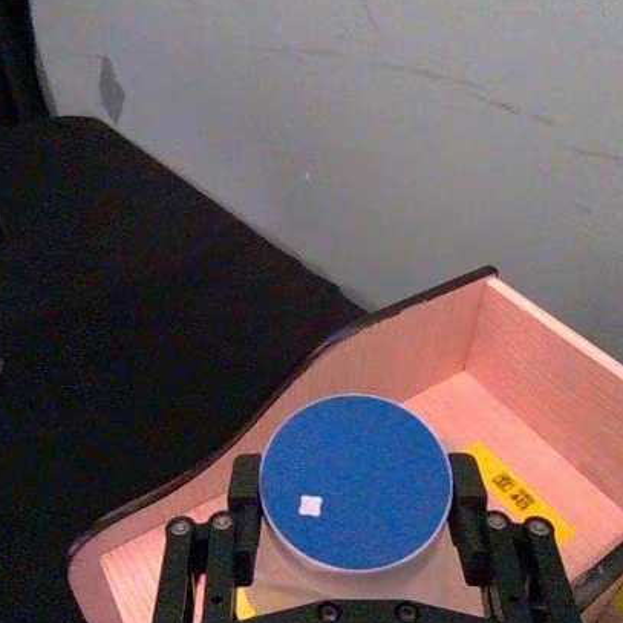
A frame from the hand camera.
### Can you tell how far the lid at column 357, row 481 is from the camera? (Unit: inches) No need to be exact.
6

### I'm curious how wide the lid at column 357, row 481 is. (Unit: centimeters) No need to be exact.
5

